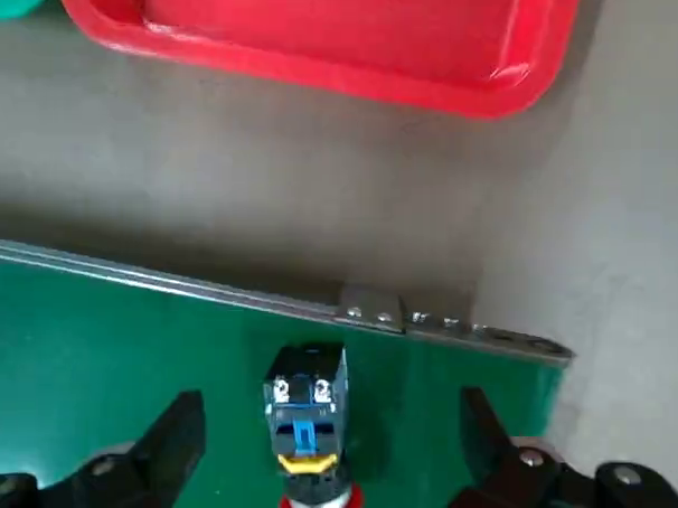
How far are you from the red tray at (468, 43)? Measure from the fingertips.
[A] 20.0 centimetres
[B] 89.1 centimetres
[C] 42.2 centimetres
[A]
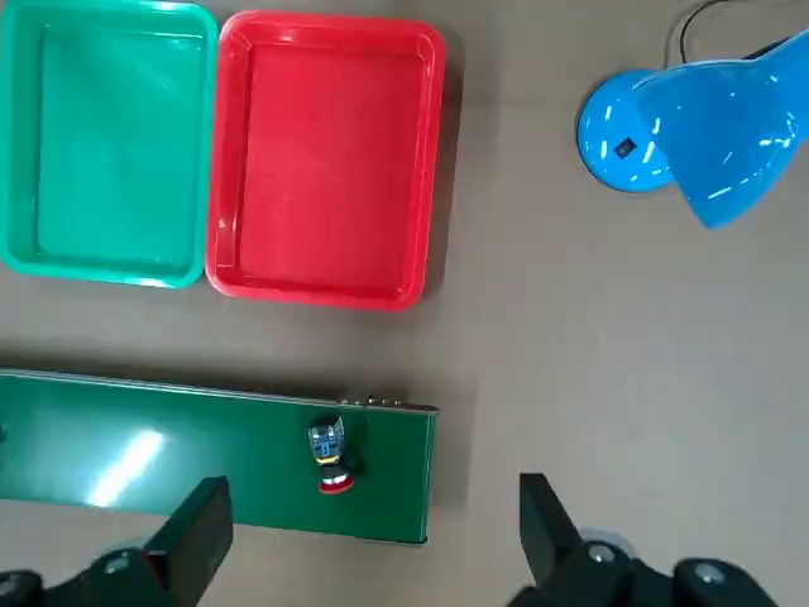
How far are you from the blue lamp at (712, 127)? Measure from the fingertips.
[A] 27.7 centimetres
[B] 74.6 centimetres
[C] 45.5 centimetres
[A]
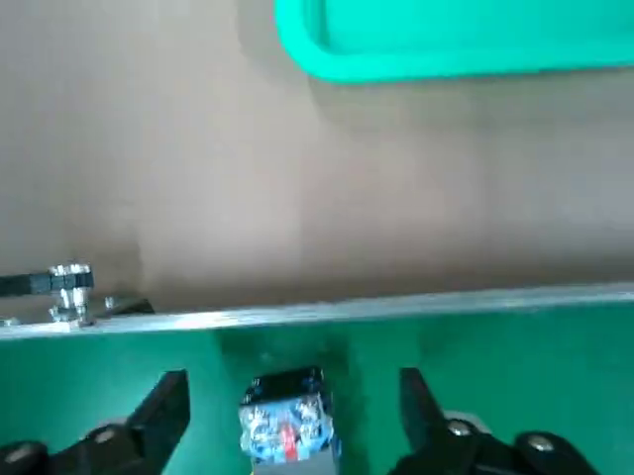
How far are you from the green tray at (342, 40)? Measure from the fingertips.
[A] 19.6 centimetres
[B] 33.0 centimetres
[A]
